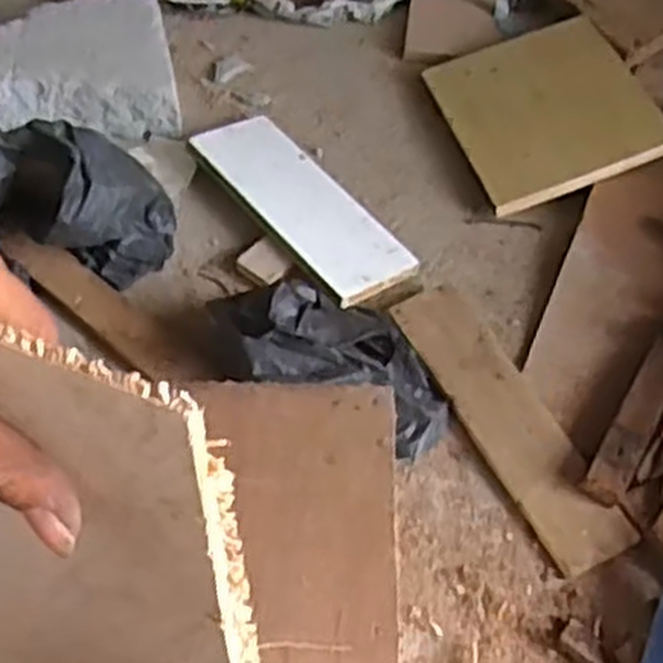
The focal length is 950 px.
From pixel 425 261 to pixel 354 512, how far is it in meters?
0.444

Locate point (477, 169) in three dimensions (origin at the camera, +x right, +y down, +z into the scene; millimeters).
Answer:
(153, -169, 1008)

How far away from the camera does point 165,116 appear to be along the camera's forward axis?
1015mm

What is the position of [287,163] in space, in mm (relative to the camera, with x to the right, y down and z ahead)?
(-47, -177, 1005)

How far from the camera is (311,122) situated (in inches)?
42.38

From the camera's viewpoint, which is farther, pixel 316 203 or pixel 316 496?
pixel 316 203

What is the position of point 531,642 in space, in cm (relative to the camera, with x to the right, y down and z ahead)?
(15.5, 24.2, 74.8)

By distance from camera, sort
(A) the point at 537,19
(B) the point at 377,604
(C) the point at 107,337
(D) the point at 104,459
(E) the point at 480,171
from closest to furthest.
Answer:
(D) the point at 104,459, (B) the point at 377,604, (C) the point at 107,337, (E) the point at 480,171, (A) the point at 537,19

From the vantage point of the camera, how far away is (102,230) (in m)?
0.856

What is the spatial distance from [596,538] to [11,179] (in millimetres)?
605

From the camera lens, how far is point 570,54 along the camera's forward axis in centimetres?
108.5

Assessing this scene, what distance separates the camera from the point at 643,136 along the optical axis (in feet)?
3.274

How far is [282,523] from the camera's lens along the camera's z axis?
1.868ft

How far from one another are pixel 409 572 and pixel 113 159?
45.4 centimetres

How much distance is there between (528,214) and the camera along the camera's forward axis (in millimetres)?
987

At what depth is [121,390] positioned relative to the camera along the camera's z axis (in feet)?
0.722

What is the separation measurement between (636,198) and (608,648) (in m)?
0.461

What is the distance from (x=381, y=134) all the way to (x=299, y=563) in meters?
0.625

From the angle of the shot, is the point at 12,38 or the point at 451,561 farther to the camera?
the point at 12,38

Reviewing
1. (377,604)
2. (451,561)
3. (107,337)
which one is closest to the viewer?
(377,604)

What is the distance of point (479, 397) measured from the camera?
34.02 inches

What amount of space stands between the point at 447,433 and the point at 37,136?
0.463 m

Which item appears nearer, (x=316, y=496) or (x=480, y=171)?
(x=316, y=496)
